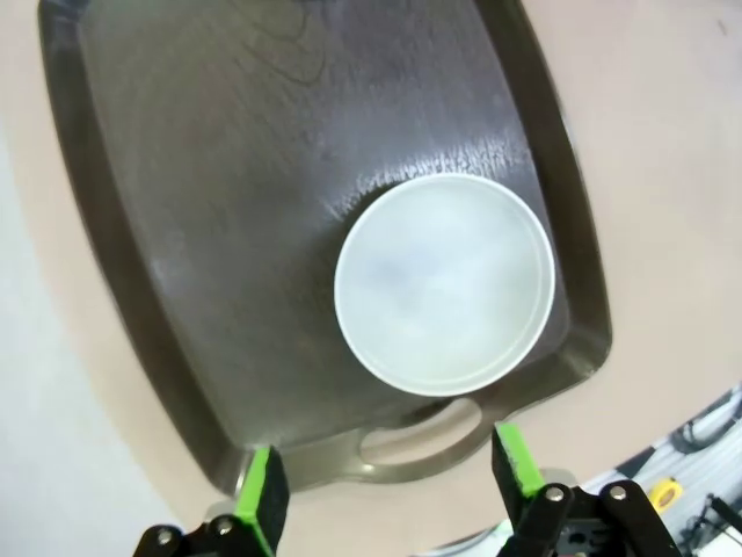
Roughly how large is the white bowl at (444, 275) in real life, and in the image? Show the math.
Physical span ≈ 11.3 cm
Edge pixels: (444, 174), (444, 395)
Span in the image = 395 − 174 = 221 px
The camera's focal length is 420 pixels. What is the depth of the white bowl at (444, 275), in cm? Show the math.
Distance from the camera = focal length × physical span ÷ span in the image = 420 × 11.3 ÷ 221 = 21.5 cm
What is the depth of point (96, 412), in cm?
25.2
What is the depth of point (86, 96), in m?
0.204
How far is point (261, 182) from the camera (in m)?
0.230
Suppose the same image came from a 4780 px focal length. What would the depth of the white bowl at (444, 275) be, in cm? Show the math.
Distance from the camera = focal length × physical span ÷ span in the image = 4780 × 11.3 ÷ 221 = 244.4 cm
